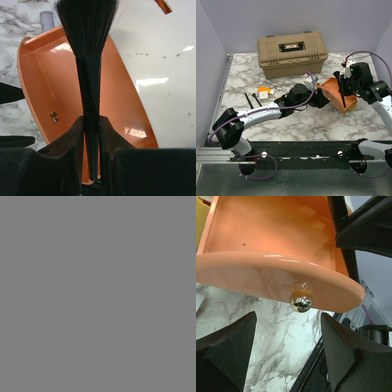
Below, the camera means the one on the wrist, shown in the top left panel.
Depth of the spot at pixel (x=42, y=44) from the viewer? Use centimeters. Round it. That's 20 centimeters.
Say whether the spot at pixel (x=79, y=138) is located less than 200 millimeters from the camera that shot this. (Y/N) Y
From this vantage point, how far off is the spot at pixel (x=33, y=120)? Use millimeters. It's 407 millimeters away.
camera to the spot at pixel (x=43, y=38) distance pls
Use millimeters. Roughly 193 millimeters.
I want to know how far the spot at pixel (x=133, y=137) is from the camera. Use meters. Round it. It's roughly 0.22 meters from the lens.
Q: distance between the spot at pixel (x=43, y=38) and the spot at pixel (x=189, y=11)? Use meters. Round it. Roughly 0.16 meters in a straight line.
